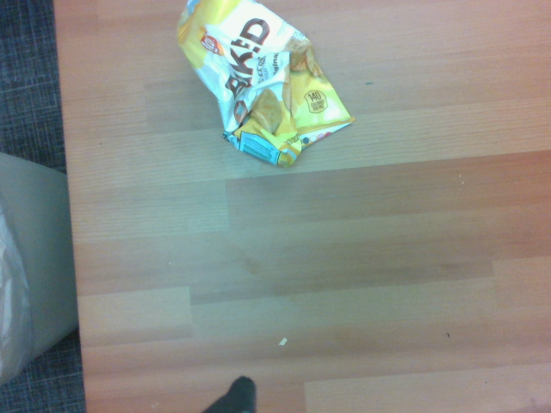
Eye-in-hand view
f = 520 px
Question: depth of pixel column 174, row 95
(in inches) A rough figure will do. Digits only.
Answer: 17

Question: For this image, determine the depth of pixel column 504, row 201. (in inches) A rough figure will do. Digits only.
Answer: 17

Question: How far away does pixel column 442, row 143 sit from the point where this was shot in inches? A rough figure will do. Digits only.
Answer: 17

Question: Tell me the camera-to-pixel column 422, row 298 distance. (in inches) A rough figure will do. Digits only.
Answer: 17

